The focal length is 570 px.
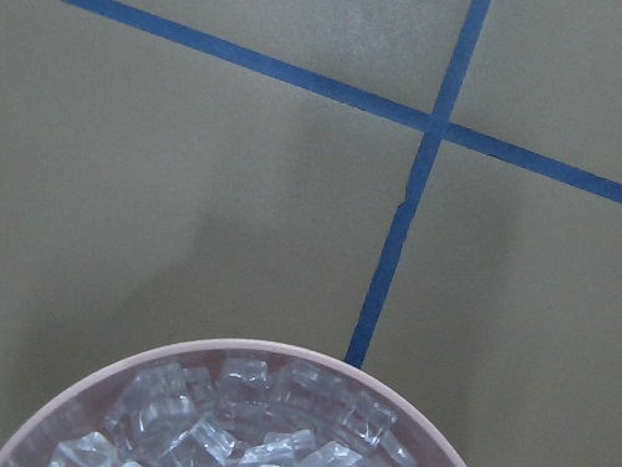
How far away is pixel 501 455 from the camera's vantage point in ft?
1.000

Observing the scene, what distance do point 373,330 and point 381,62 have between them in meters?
0.143

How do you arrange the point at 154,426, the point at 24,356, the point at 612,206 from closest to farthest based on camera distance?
the point at 154,426
the point at 24,356
the point at 612,206

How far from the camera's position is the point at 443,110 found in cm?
31.3

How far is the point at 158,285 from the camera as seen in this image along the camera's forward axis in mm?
296

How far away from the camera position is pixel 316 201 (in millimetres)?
305

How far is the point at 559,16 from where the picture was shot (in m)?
0.321

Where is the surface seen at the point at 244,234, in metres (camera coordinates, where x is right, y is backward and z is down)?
(-0.035, -0.301, 0.001)

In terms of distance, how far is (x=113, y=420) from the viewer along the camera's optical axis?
24.1 centimetres

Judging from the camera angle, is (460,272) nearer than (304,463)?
No

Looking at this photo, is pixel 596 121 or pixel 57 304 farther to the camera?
pixel 596 121

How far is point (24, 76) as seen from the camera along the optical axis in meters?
0.298

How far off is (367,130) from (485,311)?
0.376 ft

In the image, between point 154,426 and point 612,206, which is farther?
point 612,206

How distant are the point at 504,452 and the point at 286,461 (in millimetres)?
132

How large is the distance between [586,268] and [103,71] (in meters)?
0.277

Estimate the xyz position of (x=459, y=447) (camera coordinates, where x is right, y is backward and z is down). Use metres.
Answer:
(0.077, -0.304, 0.112)

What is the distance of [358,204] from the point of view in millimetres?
307

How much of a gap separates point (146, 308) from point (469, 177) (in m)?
0.184

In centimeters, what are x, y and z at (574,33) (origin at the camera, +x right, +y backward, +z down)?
(14.3, -32.1, -10.9)

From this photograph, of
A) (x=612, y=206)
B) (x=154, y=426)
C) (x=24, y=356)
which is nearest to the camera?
(x=154, y=426)

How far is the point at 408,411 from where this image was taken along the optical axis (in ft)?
0.674
